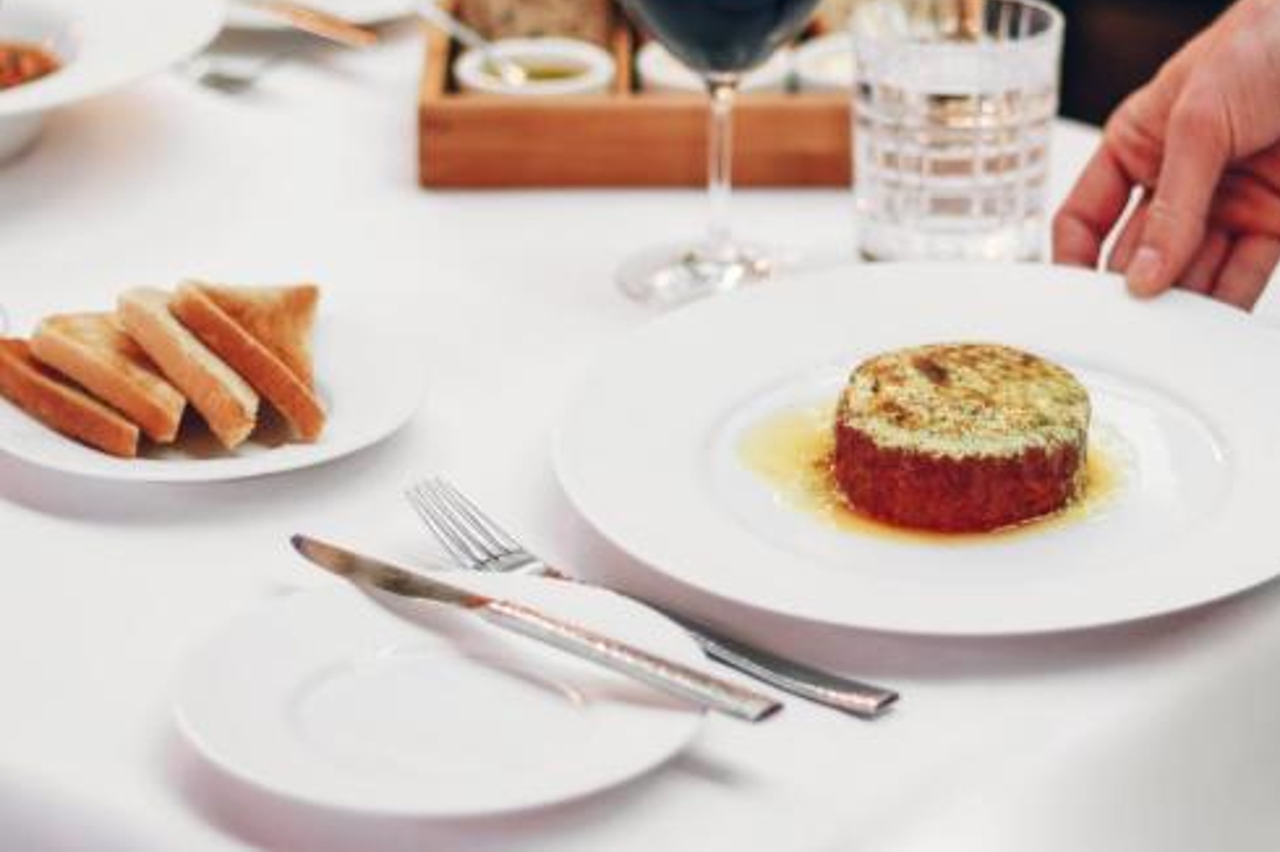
1. Length of the silver fork at column 724, row 649 (longest side)? [cm] Leave out the unit.
19
2. I need to know which of the table knife at column 542, row 628 and the white dinner plate at column 1161, row 437 is farther from the camera.
white dinner plate
3. Can I get the width of the round food portion at column 960, row 437? [cm] Leave out the unit.
9
